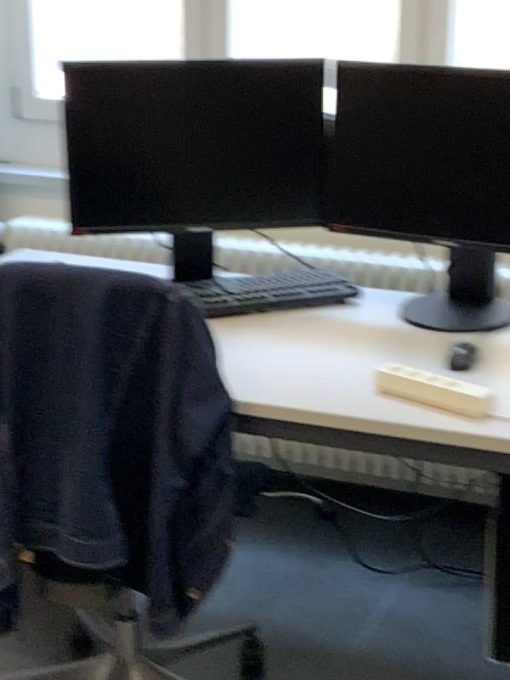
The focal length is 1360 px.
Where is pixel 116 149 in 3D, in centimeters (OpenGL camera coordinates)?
(-29, 39, -283)

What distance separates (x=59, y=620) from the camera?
9.79ft

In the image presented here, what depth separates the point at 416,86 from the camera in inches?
109

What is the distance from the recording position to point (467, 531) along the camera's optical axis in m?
3.55

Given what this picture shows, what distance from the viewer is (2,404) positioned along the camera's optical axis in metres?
2.34

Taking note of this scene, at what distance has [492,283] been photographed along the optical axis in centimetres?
292

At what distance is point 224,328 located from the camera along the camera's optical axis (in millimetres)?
2728

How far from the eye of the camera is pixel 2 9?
3.87 m

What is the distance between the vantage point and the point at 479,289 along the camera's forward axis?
284 centimetres

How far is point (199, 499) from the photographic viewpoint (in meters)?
2.37
